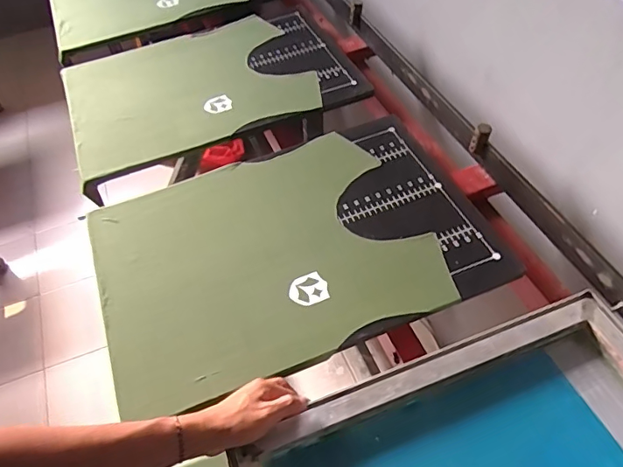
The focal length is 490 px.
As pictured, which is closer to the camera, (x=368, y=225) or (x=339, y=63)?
(x=368, y=225)

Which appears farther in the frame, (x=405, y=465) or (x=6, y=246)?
(x=6, y=246)

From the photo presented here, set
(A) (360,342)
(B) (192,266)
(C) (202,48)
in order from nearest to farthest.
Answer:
(A) (360,342)
(B) (192,266)
(C) (202,48)

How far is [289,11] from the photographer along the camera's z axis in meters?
1.272

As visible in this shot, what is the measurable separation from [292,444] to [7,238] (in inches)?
80.56

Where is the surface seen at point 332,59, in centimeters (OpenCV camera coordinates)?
(4.6, -39.9, 112.4)

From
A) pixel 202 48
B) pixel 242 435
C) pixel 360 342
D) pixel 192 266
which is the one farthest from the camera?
pixel 202 48

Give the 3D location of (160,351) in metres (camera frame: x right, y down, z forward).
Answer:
(-0.213, 0.166, 0.680)

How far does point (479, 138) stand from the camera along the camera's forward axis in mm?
856

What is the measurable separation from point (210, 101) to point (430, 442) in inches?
30.73

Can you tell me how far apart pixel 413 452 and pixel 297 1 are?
1125 millimetres

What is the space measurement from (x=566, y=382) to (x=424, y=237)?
0.910ft

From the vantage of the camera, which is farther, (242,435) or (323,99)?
(323,99)

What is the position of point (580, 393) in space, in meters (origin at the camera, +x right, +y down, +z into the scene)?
(0.331, 0.198, 0.619)

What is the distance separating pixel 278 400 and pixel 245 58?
85.4 centimetres

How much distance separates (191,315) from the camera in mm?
710

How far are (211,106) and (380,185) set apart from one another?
416 mm

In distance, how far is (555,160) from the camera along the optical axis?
866 mm

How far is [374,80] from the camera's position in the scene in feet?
3.869

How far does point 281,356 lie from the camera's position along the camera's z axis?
2.181ft

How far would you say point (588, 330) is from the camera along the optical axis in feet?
2.180

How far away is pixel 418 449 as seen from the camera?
1.875ft

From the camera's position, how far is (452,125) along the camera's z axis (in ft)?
3.199
